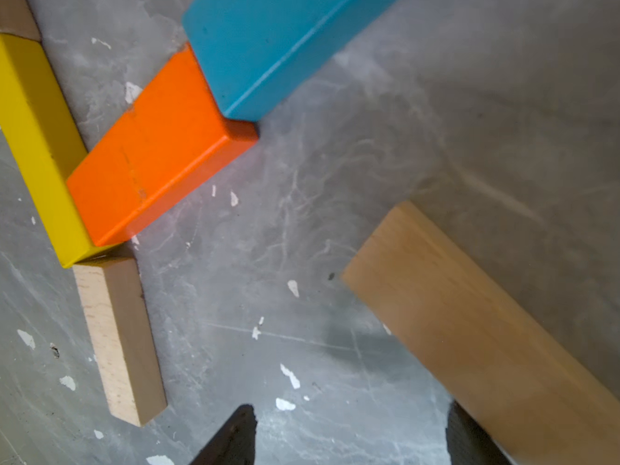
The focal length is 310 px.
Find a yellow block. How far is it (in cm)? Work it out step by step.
Location: (18, 80)
Edges: (14, 158), (77, 131)
Span in the image = √((77 − 14)² + (158 − 131)²) = 69 px
Real span ≈ 3.1 cm
Distance from the camera = focal length × real span ÷ span in the image = 310 × 3.1 ÷ 69 = 13.9 cm
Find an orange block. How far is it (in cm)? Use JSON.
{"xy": [173, 140], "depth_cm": 10.3}
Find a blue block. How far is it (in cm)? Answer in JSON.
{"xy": [272, 16], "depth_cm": 7.8}
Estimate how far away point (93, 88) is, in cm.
13.6
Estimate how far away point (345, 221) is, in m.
0.10
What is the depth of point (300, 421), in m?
0.13
